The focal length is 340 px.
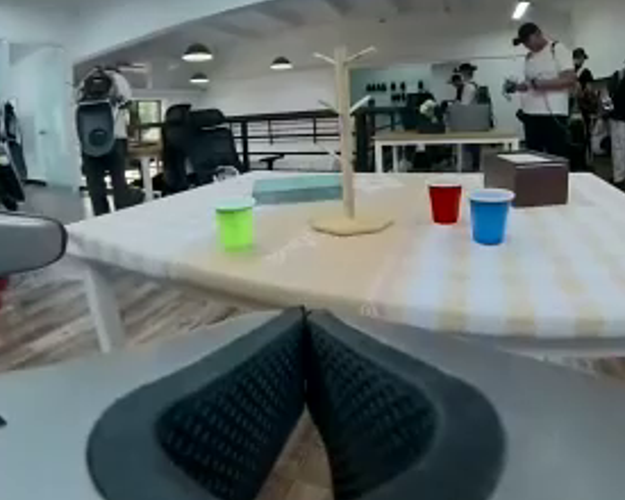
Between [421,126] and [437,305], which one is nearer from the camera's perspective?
[437,305]

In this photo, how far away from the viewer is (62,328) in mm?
1840

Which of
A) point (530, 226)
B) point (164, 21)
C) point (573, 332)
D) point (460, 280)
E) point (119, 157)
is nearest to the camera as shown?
point (573, 332)

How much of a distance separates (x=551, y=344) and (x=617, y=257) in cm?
23.1

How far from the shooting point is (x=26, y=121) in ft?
14.707

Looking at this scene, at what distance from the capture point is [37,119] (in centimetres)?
450.9

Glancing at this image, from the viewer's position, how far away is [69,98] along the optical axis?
4.274m

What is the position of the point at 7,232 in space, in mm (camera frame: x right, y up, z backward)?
(-153, -2, -143)

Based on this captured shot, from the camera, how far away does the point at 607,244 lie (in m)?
0.518

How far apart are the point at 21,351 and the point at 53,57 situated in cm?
503.9

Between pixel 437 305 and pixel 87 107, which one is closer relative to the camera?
pixel 437 305

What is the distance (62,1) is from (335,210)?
6.239 meters

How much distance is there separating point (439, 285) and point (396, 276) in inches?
2.70

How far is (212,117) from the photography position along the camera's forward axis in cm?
272.6

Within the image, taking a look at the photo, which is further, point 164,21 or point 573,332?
point 164,21

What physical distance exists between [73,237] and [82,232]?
3.7 cm

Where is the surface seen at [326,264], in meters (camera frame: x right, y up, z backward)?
(0.023, -0.025, -0.593)

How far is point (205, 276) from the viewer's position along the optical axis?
59.0 cm

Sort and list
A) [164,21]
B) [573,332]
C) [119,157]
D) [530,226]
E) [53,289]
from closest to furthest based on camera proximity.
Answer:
[573,332], [530,226], [53,289], [119,157], [164,21]

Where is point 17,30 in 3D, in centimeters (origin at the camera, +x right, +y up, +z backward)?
(-455.0, 293.7, -344.9)

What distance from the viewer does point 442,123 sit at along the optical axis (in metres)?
2.905

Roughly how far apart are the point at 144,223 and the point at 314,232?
436mm

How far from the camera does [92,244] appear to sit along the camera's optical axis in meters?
0.724
